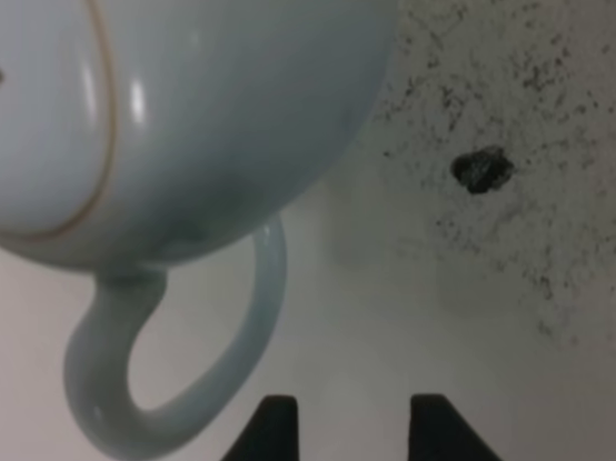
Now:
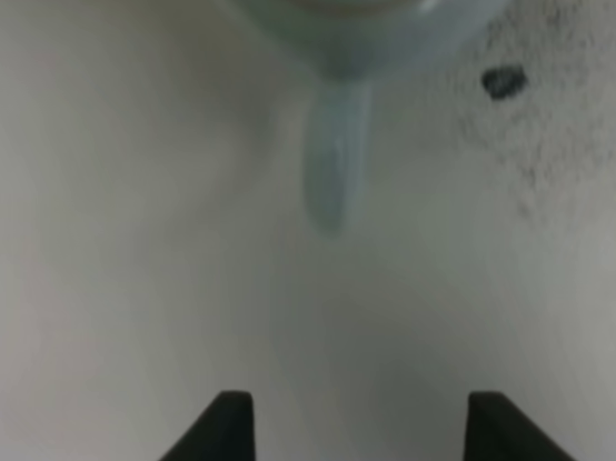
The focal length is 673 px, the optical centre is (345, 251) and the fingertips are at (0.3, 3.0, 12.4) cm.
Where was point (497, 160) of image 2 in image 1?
[495, 267]
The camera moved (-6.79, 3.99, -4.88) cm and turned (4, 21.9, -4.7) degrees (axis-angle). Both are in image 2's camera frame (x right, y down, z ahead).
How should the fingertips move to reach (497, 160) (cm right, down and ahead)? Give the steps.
Match in image 1: (495, 267)
Lens distortion: small
Corrected for the turn = (495, 267) rotated by (-4, -21.9, 4.7) degrees = (231, 316)
Shift in x = 231 - 497 = -266 px
Pixels from centre = 231 - 345 = -114 px
Depth = (focal length · move right - pixels from centre · move ahead) / shift = (673 · (-6.79) - (-114) · (-4.88)) / (-266) = (-4569.67 - 556.32) / (-266) = -5125.99 / (-266) = 19.3 cm
Right of the camera = (x - centre x) · depth / focal length = (497 - 345) · 19.3 / 673 = 4.4 cm
Down from the camera = (y - centre y) · depth / focal length = (160 - 251) · 19.3 / 673 = -2.6 cm
Offset = (right, down, depth) - fingertips = (4.4, -2.6, 19.3) - (0.3, 3.0, 12.4) = (4.1, -5.6, 6.9) cm
If I closed now, would that point be between the fingertips? no
